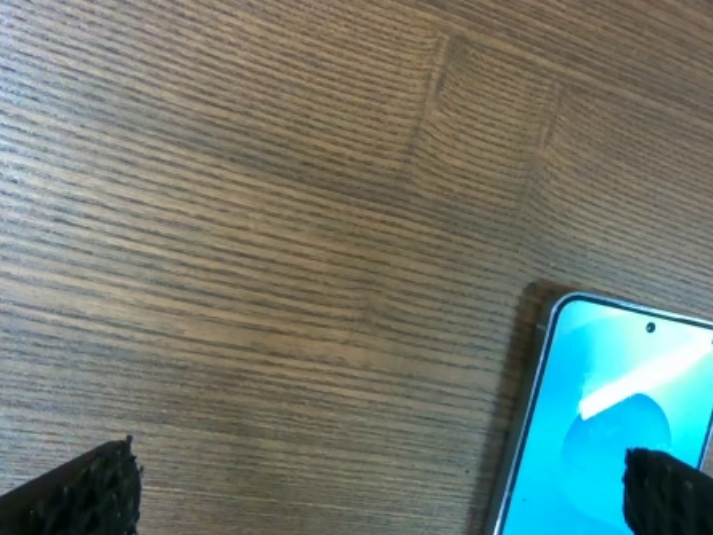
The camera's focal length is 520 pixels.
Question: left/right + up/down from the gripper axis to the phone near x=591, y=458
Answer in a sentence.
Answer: To center the phone near x=591, y=458 on the tool axis, the gripper moves 6.3 cm to the right and 4.4 cm down.

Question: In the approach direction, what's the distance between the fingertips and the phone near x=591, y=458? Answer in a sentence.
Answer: The phone near x=591, y=458 lies ahead of the gripper tips, along the gripper axis, by 5.0 cm.

